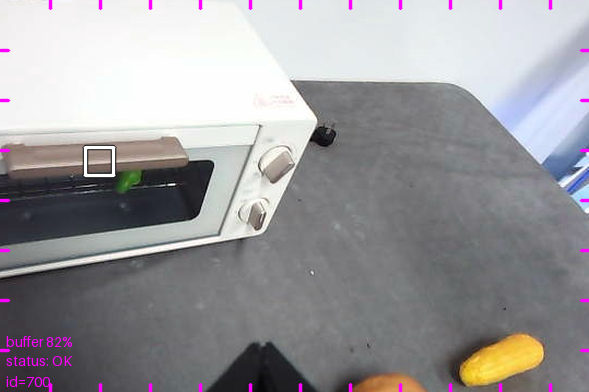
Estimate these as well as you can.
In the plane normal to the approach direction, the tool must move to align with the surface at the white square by 5 in left and 0 in up.
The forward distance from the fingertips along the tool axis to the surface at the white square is 10 in.
